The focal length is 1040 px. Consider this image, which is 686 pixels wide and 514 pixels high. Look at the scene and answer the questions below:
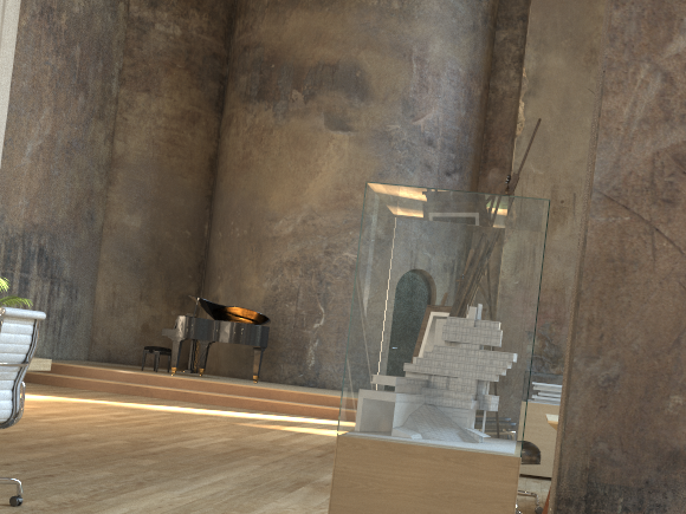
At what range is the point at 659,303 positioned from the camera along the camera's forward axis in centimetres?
406

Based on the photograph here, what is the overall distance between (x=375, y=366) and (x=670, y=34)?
40507 millimetres

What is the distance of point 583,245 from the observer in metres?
4.15

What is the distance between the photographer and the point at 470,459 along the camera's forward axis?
3.22 meters

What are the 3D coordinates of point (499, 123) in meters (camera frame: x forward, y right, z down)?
(19.79, 2.98, -2.52)

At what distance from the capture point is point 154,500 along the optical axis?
241 inches

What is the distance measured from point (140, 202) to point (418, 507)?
16.7 meters

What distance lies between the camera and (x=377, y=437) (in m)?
31.4

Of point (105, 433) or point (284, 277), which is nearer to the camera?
point (105, 433)

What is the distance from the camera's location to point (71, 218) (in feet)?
58.6

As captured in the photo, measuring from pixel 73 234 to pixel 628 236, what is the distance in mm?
14980

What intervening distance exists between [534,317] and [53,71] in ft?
145

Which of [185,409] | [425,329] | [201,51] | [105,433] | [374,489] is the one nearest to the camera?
[374,489]

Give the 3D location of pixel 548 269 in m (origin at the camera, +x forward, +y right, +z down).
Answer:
(11.01, 2.19, 0.14)

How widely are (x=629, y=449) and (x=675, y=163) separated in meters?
1.16

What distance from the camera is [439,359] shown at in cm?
3208

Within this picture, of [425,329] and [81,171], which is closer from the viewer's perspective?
[81,171]

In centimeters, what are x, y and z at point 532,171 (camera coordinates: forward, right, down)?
(1116, 204, -91)

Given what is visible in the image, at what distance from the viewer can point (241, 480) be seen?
7404mm

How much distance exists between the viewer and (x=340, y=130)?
18.3 meters

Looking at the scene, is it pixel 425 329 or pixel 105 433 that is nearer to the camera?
pixel 105 433

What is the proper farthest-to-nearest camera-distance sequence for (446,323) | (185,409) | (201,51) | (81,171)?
1. (446,323)
2. (201,51)
3. (81,171)
4. (185,409)

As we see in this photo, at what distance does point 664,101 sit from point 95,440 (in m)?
6.37
